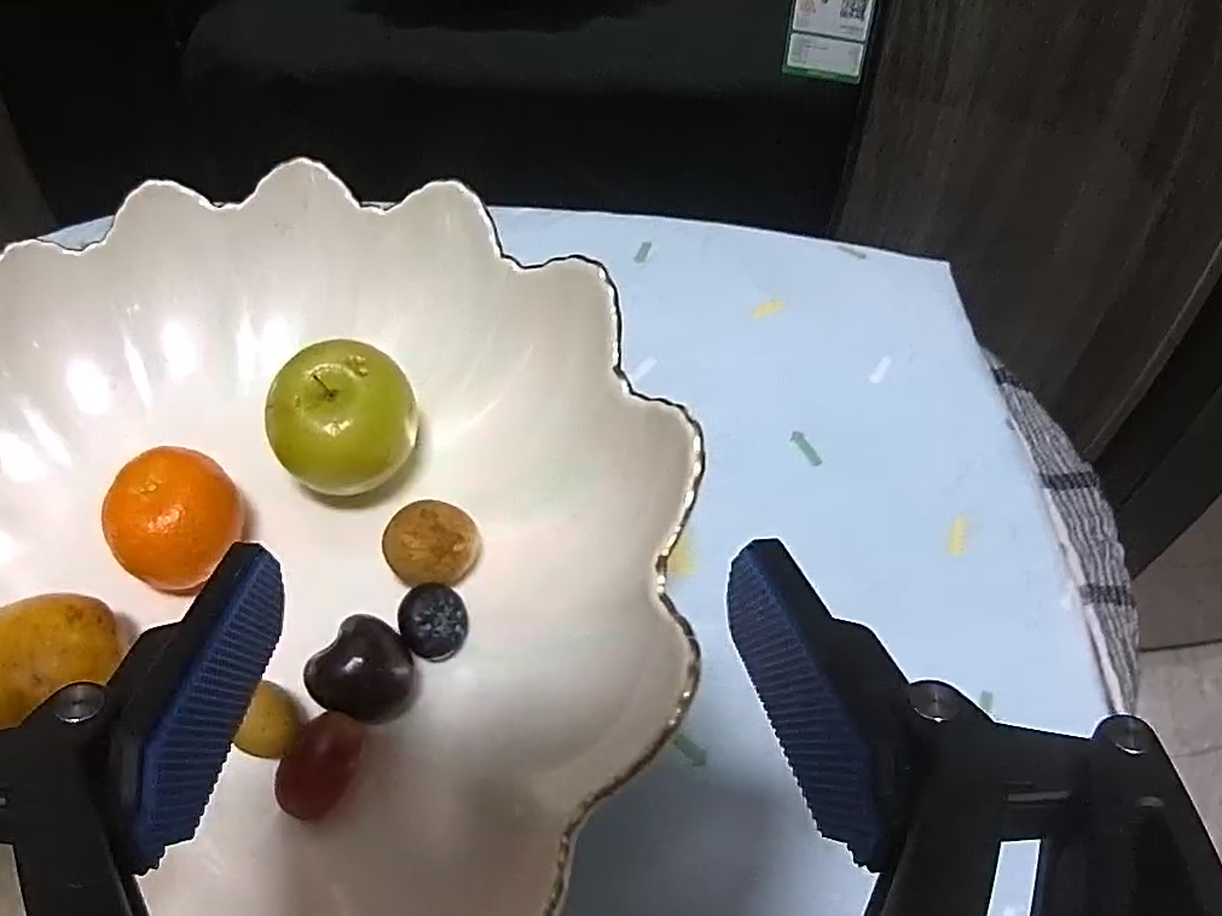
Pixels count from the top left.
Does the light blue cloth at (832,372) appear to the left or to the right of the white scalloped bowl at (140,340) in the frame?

right

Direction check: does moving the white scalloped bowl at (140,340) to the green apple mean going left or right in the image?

right

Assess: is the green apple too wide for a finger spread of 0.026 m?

yes

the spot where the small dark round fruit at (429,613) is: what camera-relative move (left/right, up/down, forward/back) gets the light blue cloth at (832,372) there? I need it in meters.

left: 0.147 m, down: 0.063 m and back: 0.074 m

